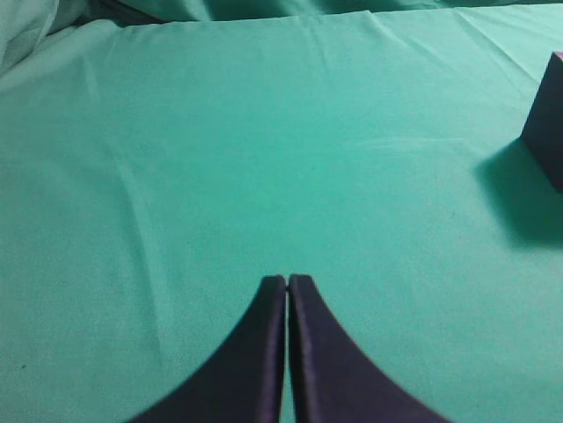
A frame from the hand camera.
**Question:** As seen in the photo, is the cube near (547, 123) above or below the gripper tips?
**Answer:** The cube near (547, 123) appears above the gripper tips in the photo.

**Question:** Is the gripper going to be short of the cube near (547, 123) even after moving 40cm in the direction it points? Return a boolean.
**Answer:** false

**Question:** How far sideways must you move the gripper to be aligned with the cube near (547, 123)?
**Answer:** Should be 207mm right.

